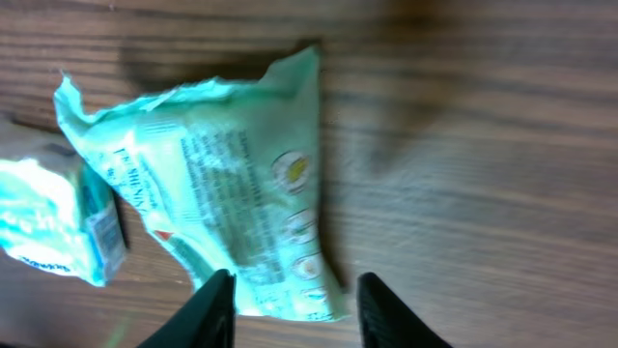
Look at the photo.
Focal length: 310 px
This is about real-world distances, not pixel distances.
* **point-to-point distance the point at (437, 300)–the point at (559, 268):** 4.8 centimetres
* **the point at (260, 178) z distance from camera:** 8.4 centimetres
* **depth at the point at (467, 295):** 13.4 centimetres
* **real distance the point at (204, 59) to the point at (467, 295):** 14.1 centimetres
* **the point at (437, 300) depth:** 14.1 centimetres
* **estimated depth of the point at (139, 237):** 17.0 centimetres
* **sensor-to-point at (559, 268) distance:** 11.5 centimetres
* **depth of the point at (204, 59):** 10.1 centimetres
